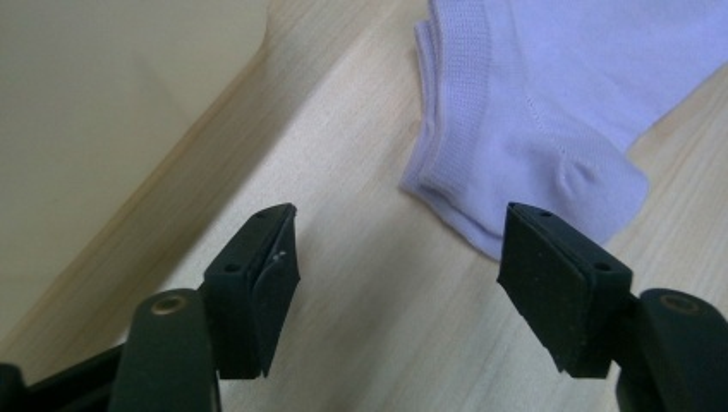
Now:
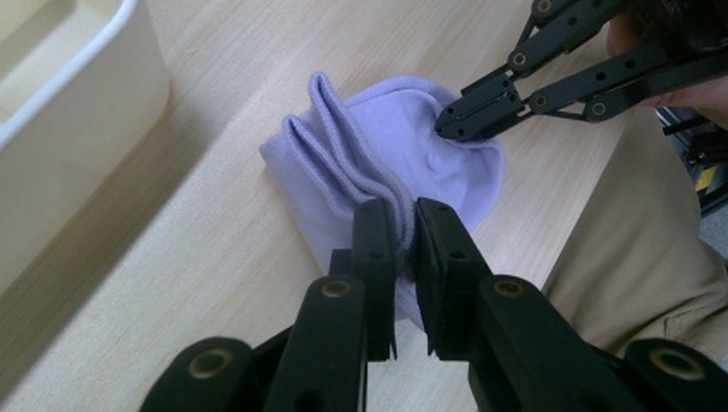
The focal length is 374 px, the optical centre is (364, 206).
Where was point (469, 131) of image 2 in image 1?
moved
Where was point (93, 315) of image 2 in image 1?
hidden
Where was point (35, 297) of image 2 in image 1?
[109, 275]
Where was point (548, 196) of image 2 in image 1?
out of view
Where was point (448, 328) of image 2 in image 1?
on the gripper
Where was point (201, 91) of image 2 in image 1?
[302, 31]
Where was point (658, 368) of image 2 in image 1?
on the gripper
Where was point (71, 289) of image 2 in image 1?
[149, 266]
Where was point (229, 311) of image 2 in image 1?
[340, 303]
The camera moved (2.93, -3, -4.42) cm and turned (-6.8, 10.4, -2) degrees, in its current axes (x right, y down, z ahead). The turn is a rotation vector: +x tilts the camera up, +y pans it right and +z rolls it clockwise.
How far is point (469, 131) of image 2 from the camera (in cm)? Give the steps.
Match in image 1: it moved, so can't triangulate
Depth by eye ~ 17.6 cm
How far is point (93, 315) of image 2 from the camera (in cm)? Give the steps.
Match in image 1: hidden, so can't triangulate
Depth by eye ~ 14.9 cm
